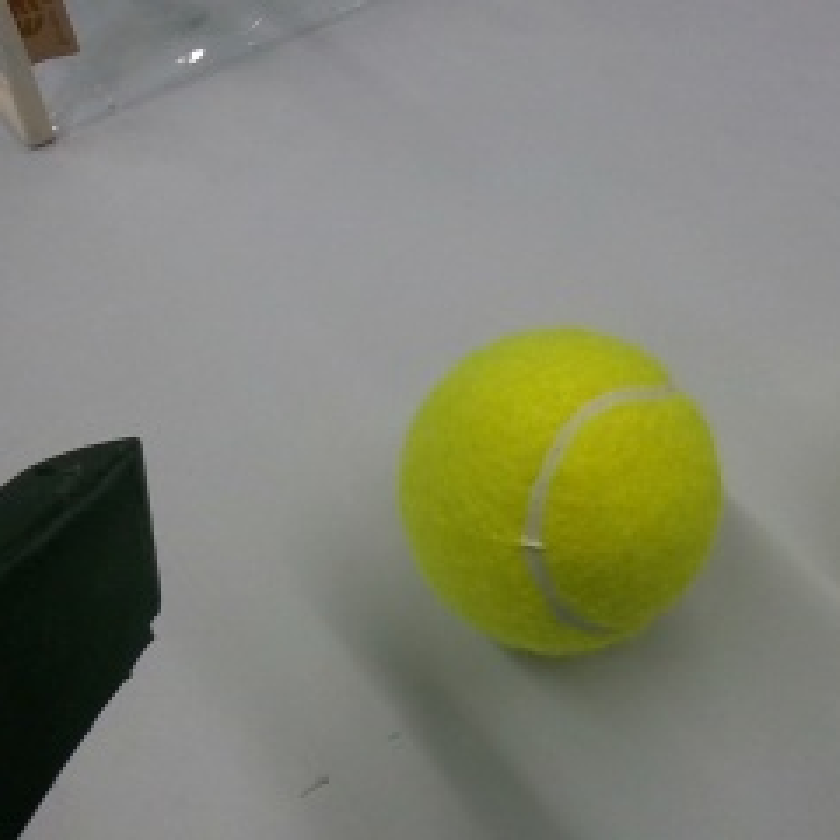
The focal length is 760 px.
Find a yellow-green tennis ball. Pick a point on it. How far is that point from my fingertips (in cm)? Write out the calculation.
Where the fingertips would meet: at (517, 463), depth ≈ 11.2 cm
Yellow-green tennis ball: at (558, 481), depth ≈ 13.1 cm
Forward = object depth - fingertip depth = 13.1 - 11.2 = 1.9 cm
Right of the fingertips ≈ 0.9 cm
Down from the fingertips ≈ 0.4 cm
Distance = sqrt(forward^2 + right^2 + down^2) = sqrt(1.9^2 + 0.9^2 + 0.4^2) = 2.1 cm
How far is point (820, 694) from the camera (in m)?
0.170
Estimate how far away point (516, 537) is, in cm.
13.3
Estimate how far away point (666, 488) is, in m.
0.134
